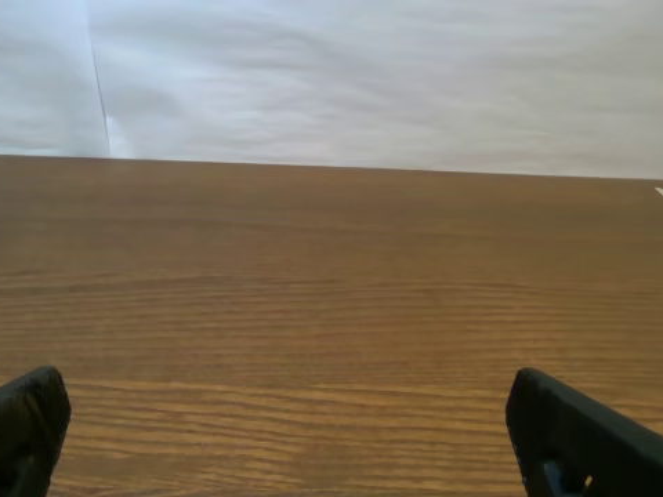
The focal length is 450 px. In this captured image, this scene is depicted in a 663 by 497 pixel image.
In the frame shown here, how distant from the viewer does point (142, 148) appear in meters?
0.589

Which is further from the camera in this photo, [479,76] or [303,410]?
[479,76]

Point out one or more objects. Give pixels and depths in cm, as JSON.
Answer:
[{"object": "white wall", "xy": [402, 83], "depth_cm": 57.1}, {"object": "tabletop", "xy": [290, 304], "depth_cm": 37.8}]

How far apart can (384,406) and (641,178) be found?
0.591 metres

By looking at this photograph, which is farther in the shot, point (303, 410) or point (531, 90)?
point (531, 90)

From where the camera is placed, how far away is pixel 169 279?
387mm

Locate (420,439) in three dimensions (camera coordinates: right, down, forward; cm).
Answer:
(5.4, 11.9, 28.4)

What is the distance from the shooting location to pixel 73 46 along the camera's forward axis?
1.681 feet

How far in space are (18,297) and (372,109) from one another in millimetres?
448

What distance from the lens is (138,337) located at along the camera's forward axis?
32.7cm

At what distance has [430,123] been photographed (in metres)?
0.604

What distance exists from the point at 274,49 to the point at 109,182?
10.12 inches

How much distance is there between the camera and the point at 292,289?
39.4 centimetres

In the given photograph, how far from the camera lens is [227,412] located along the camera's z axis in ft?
0.928

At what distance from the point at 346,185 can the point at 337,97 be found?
0.112 m

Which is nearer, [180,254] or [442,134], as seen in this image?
[180,254]

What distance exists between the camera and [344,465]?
262 millimetres

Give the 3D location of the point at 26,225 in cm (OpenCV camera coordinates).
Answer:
(-31.4, -2.4, 43.6)
